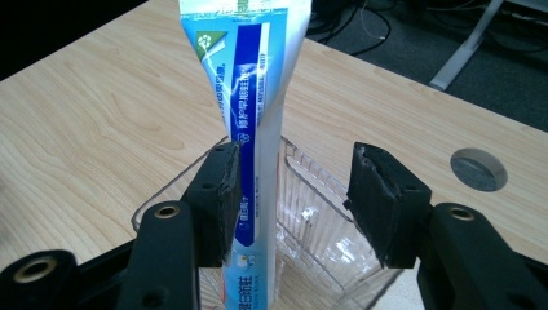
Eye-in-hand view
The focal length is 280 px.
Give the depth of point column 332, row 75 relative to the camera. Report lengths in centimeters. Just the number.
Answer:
35.4
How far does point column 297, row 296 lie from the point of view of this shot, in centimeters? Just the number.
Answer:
21.5
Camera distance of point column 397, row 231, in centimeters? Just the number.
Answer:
7.4
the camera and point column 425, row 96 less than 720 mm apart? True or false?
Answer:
true
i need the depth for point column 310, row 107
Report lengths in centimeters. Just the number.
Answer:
32.5
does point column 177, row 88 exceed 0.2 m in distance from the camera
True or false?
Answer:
true
